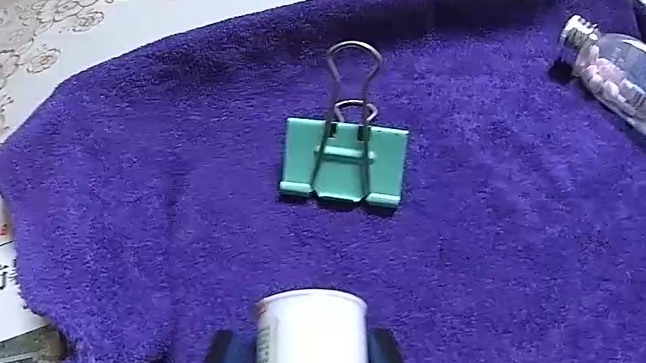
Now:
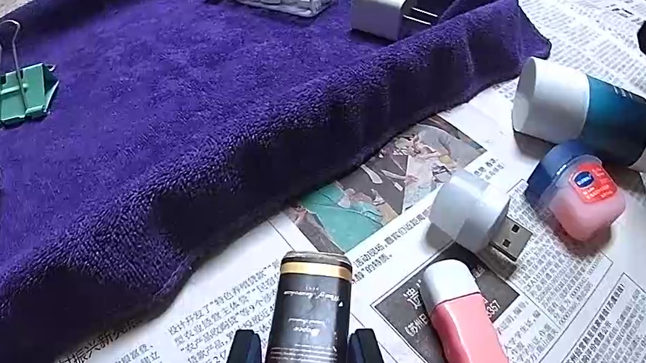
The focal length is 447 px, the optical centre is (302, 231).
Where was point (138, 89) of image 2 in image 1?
[523, 211]
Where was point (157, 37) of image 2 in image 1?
[515, 118]
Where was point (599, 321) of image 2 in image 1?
out of view
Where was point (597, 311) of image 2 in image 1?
out of view
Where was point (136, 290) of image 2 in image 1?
out of view
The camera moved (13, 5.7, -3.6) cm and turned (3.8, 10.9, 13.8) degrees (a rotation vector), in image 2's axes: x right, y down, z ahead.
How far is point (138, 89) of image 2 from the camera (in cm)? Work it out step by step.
In image 1: (523, 211)
Lens distortion: too large to triangulate
Depth ≈ 20.0 cm
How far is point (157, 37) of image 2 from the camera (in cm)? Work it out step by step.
In image 1: (515, 118)
Lens distortion: too large to triangulate
Depth ≈ 23.1 cm
